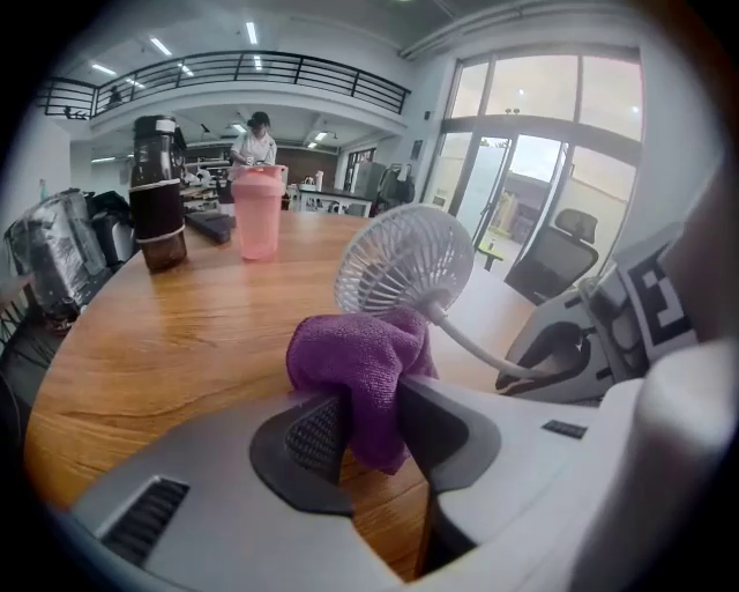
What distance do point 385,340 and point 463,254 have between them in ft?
0.32

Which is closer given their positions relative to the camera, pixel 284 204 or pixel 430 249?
pixel 430 249

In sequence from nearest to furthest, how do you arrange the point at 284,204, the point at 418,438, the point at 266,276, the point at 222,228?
the point at 418,438 < the point at 266,276 < the point at 222,228 < the point at 284,204

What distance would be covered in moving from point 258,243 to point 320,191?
1618 mm

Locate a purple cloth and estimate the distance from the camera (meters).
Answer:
(363, 365), 0.084 meters

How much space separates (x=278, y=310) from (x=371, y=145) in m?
5.86

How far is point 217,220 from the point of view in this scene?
1.170ft

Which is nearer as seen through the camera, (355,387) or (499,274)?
(355,387)

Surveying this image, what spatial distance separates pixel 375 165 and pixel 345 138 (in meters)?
1.91

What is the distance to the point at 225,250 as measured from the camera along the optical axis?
291 mm

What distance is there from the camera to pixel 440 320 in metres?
0.13

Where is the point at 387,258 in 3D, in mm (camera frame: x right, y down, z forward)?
(11, -23, 118)

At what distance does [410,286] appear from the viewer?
0.13 metres

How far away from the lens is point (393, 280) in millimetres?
121

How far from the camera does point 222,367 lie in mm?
124

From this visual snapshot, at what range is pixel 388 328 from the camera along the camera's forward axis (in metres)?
0.10

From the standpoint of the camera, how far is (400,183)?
3.35m

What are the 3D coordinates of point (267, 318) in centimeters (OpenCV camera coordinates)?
(-12.3, 3.1, 18.6)
